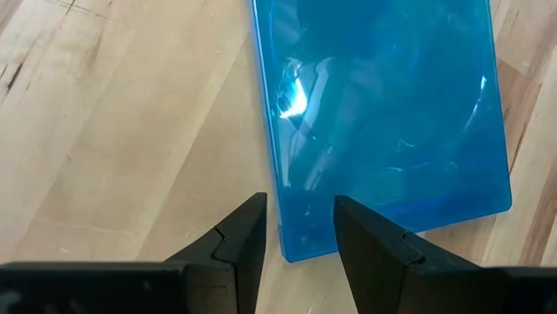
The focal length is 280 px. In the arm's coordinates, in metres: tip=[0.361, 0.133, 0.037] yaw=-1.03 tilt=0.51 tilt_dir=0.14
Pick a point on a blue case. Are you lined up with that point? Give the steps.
Blue case: pixel (384, 117)
Where the gripper would land: (289, 206)
Offset right in the picture ≈ 0.050 m
Offset up in the picture ≈ 0.045 m
Picture right, in the arm's axes = (cos(yaw), sin(yaw)) = (cos(-1.03), sin(-1.03)) = (0.515, -0.857)
Picture up, in the arm's axes = (-sin(yaw), cos(yaw)) = (0.857, 0.515)
Move = offset right × picture right + offset up × picture up = 0.050 × (0.515, -0.857) + 0.045 × (0.857, 0.515) = (0.064, -0.020) m
Goal = tip + move = (0.361, 0.133) + (0.064, -0.020) = (0.425, 0.113) m
Length of the move = √(0.064² + (-0.020)²) = 0.067 m
Lined up (within 0.02 m)? 0.067 ≥ 0.02, so no
